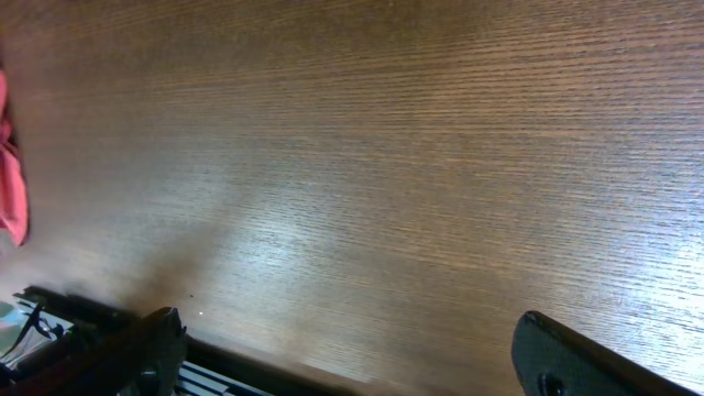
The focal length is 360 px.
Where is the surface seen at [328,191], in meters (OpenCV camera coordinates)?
(-0.013, -0.003, 0.224)

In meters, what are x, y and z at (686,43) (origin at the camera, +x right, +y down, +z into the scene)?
(0.123, -0.056, 0.129)

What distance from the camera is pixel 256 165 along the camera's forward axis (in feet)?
0.80

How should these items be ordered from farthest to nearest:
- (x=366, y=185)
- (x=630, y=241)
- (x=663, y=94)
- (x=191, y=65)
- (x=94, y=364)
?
(x=191, y=65)
(x=366, y=185)
(x=630, y=241)
(x=663, y=94)
(x=94, y=364)

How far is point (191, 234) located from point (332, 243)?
0.460 ft

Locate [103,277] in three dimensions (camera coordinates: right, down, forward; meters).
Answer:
(-0.284, 0.094, 0.411)

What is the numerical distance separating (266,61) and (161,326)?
167 mm

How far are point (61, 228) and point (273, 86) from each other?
1.210 feet

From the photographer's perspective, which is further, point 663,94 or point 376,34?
point 376,34

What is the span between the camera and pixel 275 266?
271 millimetres

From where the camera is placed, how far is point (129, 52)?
0.26 meters

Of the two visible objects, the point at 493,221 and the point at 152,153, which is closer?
the point at 493,221

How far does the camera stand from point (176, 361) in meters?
0.09

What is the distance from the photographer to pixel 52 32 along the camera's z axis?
0.952ft

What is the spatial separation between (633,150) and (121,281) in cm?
46.1

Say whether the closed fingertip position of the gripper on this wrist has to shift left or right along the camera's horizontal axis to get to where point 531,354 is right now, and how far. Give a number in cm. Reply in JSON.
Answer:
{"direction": "right", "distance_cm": 4.5}

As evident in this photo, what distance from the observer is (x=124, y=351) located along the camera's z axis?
0.232ft

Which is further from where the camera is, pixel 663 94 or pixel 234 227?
pixel 234 227

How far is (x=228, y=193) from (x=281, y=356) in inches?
6.03

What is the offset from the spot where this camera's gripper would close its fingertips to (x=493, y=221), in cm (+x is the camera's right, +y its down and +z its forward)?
(7.5, -2.2, 8.9)

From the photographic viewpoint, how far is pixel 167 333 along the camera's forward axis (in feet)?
0.29

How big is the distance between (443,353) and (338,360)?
0.09 m

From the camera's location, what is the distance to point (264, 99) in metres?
0.22

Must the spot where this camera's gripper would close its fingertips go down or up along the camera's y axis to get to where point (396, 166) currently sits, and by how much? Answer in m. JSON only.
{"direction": "up", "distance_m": 0.051}

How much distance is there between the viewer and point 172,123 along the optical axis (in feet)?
0.87

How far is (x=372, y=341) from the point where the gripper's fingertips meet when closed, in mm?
175

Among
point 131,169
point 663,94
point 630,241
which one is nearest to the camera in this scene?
point 663,94
